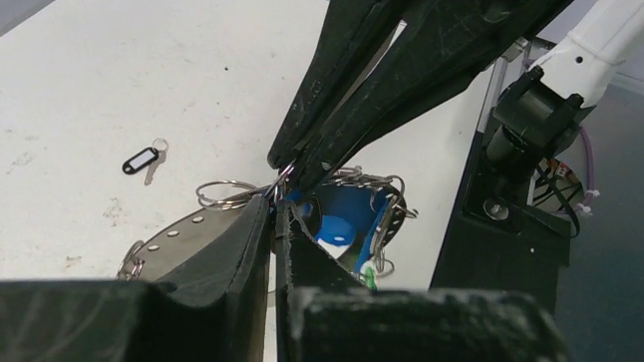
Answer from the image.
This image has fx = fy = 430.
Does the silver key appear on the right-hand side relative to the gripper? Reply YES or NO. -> NO
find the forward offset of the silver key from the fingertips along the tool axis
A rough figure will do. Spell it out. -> Twenty-eight centimetres
